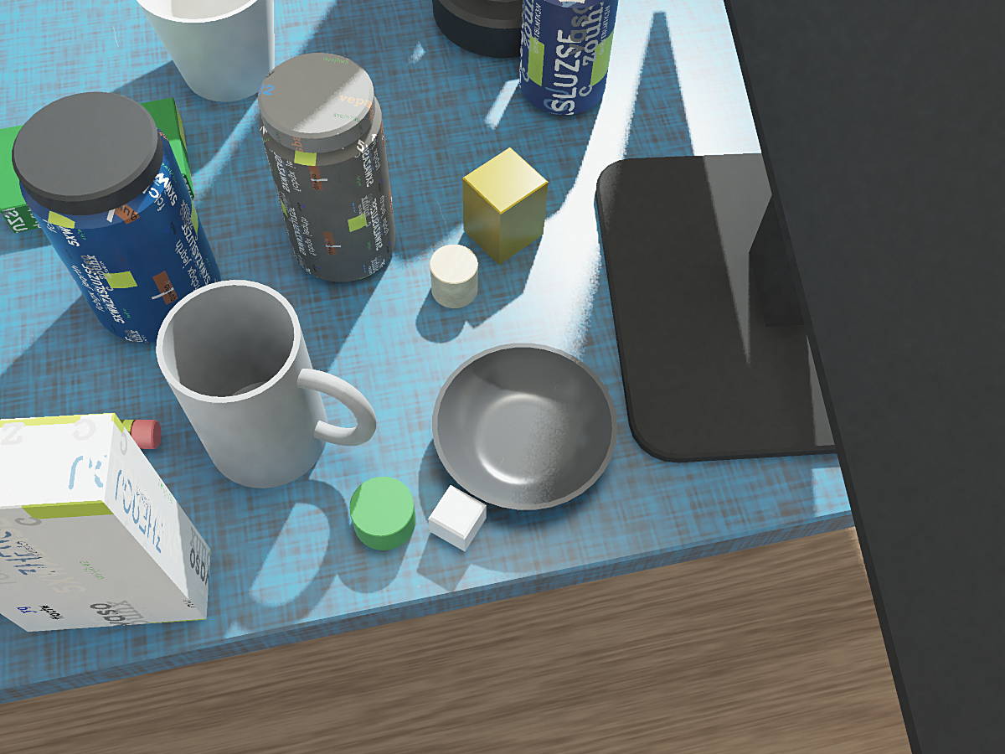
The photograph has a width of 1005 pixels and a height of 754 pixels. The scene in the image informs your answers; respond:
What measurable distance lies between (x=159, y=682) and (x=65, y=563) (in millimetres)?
728

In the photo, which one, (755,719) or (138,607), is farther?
(755,719)

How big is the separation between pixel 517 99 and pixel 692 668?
2.255ft

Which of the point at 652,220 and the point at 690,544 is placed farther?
the point at 652,220

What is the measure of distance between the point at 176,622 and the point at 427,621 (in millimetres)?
630

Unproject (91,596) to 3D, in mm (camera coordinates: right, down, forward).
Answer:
(-197, 106, 489)

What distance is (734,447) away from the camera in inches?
22.83

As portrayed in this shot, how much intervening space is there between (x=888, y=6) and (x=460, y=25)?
1.222 feet

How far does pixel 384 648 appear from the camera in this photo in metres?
1.128

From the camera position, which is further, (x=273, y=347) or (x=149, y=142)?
(x=273, y=347)

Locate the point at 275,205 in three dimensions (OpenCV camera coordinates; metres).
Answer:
(-0.149, -0.112, 0.668)

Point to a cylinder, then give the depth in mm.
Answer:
(454, 276), 610 mm

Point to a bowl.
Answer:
[524,426]

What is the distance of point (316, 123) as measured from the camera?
0.525 meters

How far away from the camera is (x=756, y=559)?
46.67 inches

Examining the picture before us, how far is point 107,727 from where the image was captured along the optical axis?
42.58 inches

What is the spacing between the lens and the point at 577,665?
3.684ft

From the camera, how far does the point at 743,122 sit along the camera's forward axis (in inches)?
27.98

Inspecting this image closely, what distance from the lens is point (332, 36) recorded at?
0.742 m
